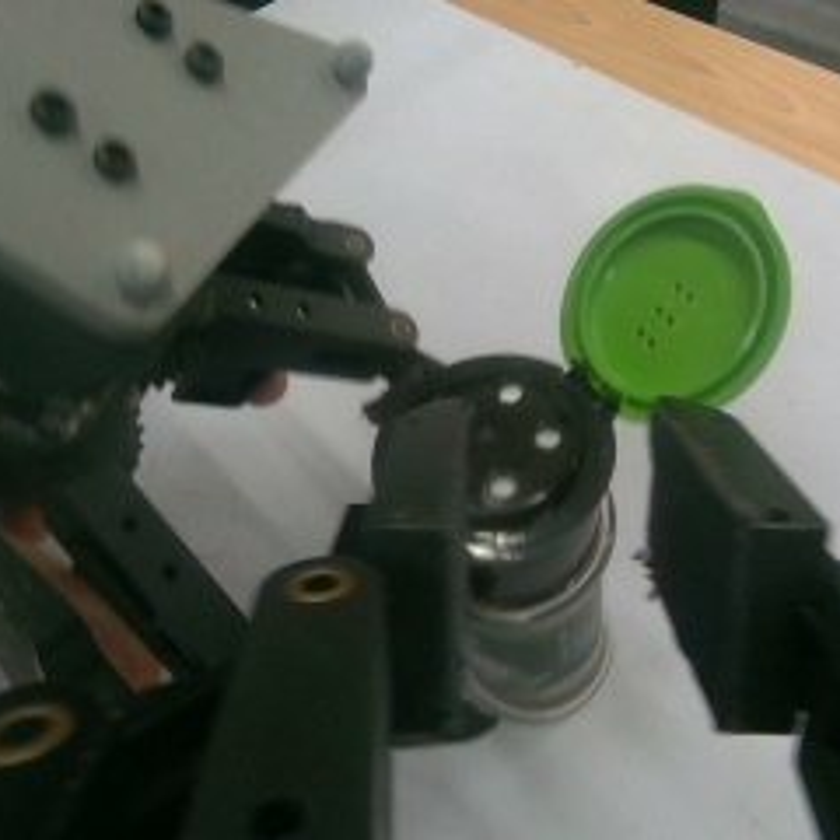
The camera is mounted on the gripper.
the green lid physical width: 0.038 meters.
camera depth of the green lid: 0.129 meters.
